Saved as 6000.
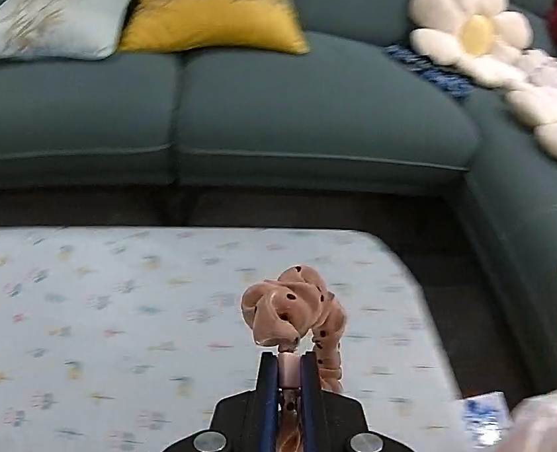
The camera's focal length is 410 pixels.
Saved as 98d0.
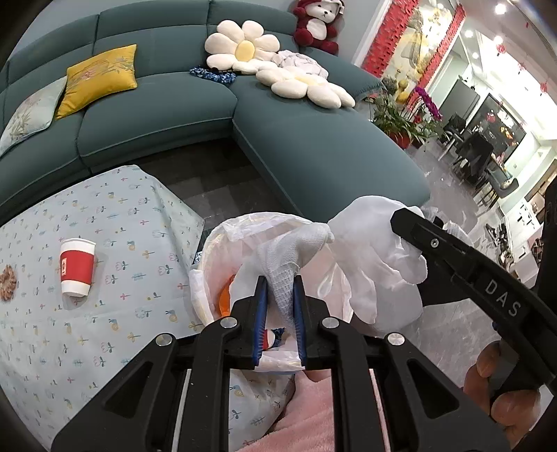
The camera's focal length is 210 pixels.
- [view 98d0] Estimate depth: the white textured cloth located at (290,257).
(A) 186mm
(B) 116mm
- (B) 116mm
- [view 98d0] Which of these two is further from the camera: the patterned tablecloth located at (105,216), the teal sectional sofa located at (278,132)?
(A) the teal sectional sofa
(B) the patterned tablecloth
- (A) the teal sectional sofa
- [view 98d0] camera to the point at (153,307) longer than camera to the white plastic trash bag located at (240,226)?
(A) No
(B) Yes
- (A) No
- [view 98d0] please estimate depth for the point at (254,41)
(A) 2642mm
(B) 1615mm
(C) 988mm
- (C) 988mm
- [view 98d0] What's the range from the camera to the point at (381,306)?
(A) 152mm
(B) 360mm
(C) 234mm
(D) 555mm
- (D) 555mm
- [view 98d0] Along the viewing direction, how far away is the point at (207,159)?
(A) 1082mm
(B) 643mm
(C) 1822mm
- (A) 1082mm
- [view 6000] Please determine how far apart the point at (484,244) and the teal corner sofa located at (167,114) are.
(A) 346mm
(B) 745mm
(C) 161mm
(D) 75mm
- (B) 745mm
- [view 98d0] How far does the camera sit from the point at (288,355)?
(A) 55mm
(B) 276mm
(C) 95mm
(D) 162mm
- (B) 276mm
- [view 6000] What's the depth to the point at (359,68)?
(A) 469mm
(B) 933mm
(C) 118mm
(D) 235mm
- (B) 933mm
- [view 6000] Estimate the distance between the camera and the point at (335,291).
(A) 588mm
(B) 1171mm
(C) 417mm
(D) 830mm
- (C) 417mm
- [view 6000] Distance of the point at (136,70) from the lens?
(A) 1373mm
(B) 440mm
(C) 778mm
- (C) 778mm
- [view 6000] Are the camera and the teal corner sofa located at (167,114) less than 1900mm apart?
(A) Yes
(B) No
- (A) Yes
